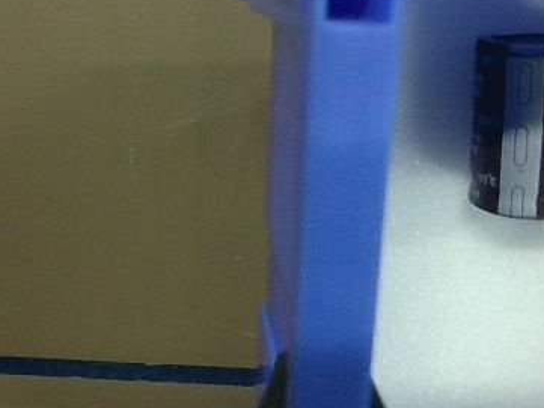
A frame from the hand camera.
Roughly how far is point (103, 395) from point (97, 341) in the actual scene in metres? Just the number. Answer: 0.030
Is point (88, 381) nearer the camera than point (362, 109) is? Write 1 for yes and 0 for no. Answer: 0
depth of point (103, 395)
In metres, please. Just the number. Answer: 0.359
Tell me the distance from the camera to point (100, 0). In metres, please. Just the number. Answer: 0.303
Can you tell how far point (259, 32) is from the camera in metres? Just the number. Answer: 0.308
Along the viewing direction, how far away is point (9, 38) in metres? Just the number. Answer: 0.307
